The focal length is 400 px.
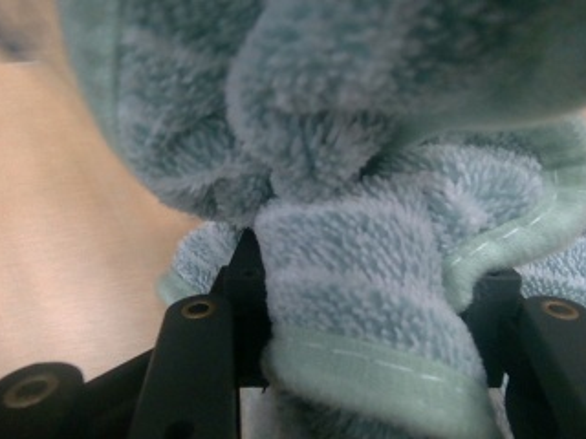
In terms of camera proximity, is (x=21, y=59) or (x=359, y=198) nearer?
(x=359, y=198)

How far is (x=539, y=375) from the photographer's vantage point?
5.8 cm

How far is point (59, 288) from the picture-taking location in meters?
0.137

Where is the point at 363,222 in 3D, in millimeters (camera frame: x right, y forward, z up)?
(12, 68, 0)

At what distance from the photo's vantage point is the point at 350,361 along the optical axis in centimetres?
6.2

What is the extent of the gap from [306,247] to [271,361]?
0.82 inches

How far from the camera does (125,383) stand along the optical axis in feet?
0.213

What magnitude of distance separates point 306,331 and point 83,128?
0.437 feet

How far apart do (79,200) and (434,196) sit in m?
0.126

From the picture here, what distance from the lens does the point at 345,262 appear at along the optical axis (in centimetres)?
6.7

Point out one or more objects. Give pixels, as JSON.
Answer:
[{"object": "bunched grey-green terry cloth", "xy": [361, 138]}]

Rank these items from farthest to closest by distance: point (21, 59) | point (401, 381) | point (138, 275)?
point (21, 59), point (138, 275), point (401, 381)

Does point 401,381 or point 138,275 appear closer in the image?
point 401,381

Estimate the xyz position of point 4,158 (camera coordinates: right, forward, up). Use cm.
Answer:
(-10.7, 15.5, 2.3)

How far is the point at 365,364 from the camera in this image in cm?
6.1

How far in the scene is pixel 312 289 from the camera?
0.222 feet

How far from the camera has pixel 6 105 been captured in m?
0.163

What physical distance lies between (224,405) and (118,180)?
0.385 feet
